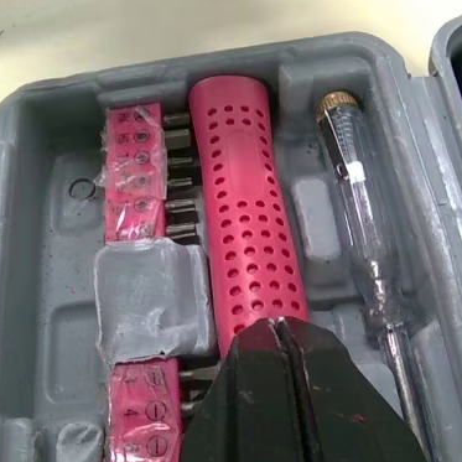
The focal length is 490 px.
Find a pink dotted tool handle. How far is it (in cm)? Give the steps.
Position in the image: (240, 209)
Edges: (206, 218), (285, 208)
Span in pixels = sqrt((285 - 206)**2 + (218 - 208)**2) = 80 px
True span ~ 2.0 cm
Depth = focal length * true span / span in pixels = 490 * 2.0 / 80 = 12.2 cm
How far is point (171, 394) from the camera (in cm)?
11.0
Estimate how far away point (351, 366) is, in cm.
7.9
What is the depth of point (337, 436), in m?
0.061
